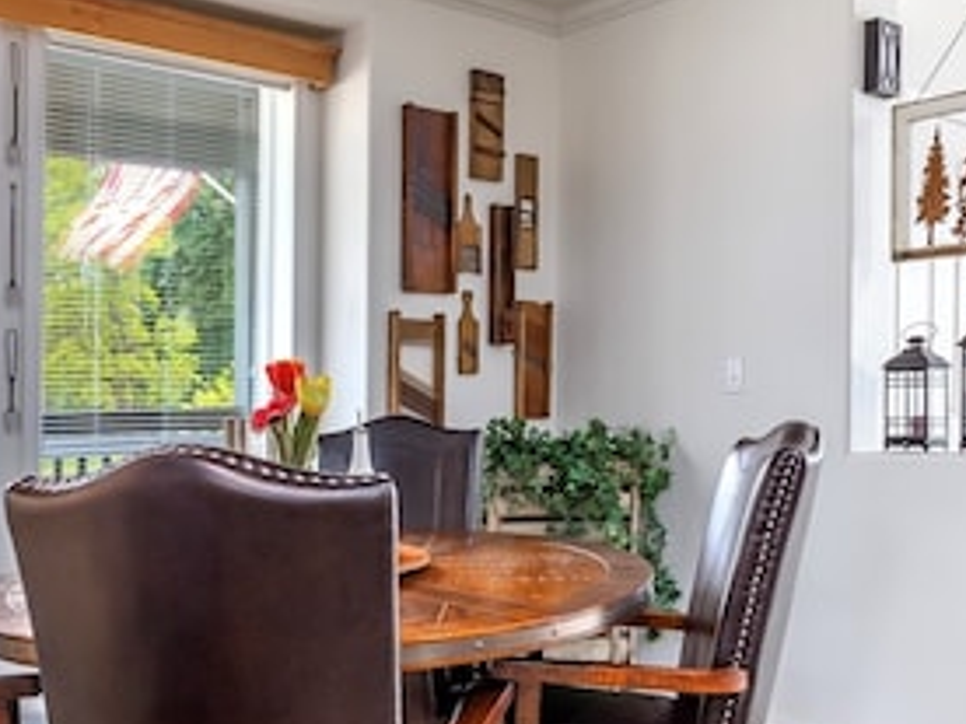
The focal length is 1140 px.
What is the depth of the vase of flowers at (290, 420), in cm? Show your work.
Edge pixels: (303, 360), (277, 462)
True size: about 20.7 cm
Apparent size = sqrt((303 - 277)^2 + (462 - 360)^2) = 105 px
Distance = focal length * true size / apparent size = 1140 * 20.7 / 105 = 224.7 cm
